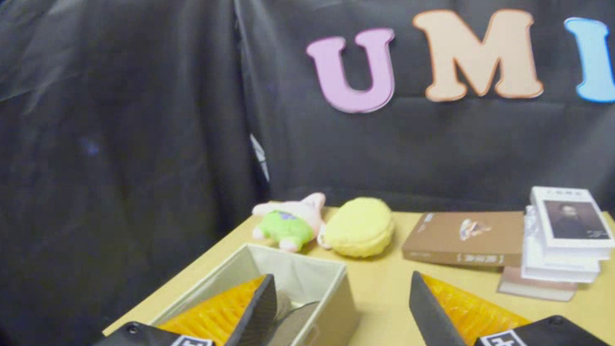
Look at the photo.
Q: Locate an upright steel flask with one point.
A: Not in frame.
Q: Find the brown book and give the pixel.
A: 463,238
Q: Find a beige fabric storage box and give the pixel.
A: 314,338
Q: What's the z-distance of the spot at pixel 255,252 from the camera? Spell it out.
A: Forty-seven centimetres.
Q: Point to a yellow round plush.
A: 357,228
